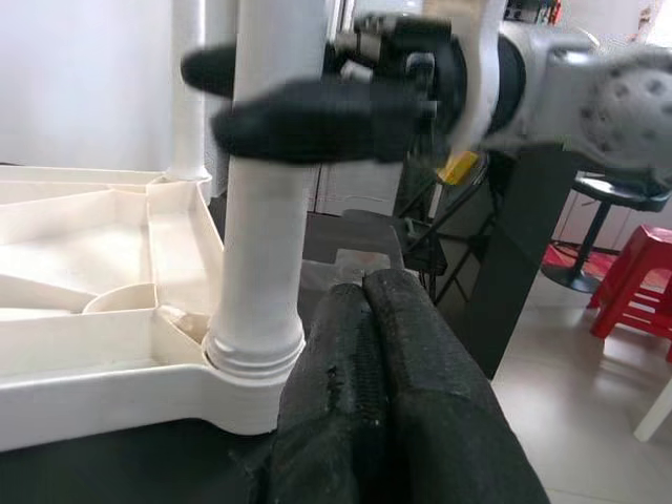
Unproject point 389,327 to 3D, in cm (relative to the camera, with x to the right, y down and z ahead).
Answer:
(0.8, 1.2, 7.2)

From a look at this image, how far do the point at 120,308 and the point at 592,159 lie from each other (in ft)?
1.012

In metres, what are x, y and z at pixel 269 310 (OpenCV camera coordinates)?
(-0.041, 0.033, 0.251)

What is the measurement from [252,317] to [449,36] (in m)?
0.178

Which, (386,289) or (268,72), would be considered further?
(268,72)

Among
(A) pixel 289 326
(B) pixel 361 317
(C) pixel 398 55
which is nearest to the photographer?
(B) pixel 361 317

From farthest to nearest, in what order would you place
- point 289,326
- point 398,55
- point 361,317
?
point 289,326 → point 398,55 → point 361,317

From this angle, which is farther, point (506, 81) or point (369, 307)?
point (506, 81)

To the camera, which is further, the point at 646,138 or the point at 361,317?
the point at 646,138

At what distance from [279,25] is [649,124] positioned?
0.179 meters

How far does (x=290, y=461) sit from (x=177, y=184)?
49.9cm

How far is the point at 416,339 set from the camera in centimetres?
6.8

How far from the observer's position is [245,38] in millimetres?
197

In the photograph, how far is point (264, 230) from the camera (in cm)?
23.1

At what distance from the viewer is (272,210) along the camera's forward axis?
22.6 cm

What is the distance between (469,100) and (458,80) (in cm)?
1.1

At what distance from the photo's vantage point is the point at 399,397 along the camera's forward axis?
63 millimetres

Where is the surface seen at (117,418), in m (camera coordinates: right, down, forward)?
(-0.129, 0.095, 0.246)

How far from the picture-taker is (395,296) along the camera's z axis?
0.263 feet

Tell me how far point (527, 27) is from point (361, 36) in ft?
0.293

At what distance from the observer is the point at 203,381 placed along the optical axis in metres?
0.256

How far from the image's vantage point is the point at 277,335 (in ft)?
0.846

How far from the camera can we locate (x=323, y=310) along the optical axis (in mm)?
82
